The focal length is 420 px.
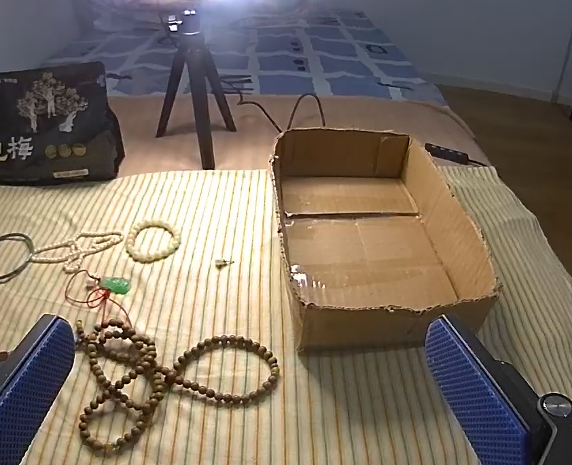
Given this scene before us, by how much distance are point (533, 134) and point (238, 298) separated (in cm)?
160.9

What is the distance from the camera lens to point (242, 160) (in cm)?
55.1

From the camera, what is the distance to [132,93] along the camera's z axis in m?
0.72

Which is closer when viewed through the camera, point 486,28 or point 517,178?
point 517,178

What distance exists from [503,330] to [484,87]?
182.9 centimetres

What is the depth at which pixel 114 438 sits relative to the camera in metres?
0.25

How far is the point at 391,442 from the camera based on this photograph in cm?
26.8

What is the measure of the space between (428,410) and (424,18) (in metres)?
1.77

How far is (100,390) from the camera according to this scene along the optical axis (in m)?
0.28

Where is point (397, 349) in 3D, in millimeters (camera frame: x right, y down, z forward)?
(93, 98, 330)

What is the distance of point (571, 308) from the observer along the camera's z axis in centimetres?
36.9

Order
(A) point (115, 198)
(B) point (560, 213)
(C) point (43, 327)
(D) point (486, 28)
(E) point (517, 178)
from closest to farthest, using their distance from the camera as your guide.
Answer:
1. (C) point (43, 327)
2. (A) point (115, 198)
3. (B) point (560, 213)
4. (E) point (517, 178)
5. (D) point (486, 28)

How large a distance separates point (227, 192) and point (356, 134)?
16.7 centimetres

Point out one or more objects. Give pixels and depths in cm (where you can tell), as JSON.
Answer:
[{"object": "brown bead necklace", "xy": [150, 376]}, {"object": "small earring", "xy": [221, 264], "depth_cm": 39.0}, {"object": "pale bead bracelet", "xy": [153, 241]}, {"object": "black snack bag", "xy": [31, 124], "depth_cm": 43.8}, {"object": "pale bead string", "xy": [75, 248]}, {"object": "empty cardboard box", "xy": [378, 247], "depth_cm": 41.9}]

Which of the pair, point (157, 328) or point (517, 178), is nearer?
point (157, 328)

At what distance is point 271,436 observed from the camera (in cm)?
26.9

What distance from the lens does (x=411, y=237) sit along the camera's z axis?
43.3cm

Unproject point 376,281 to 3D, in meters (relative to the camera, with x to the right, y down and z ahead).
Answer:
(0.083, 0.046, 0.379)
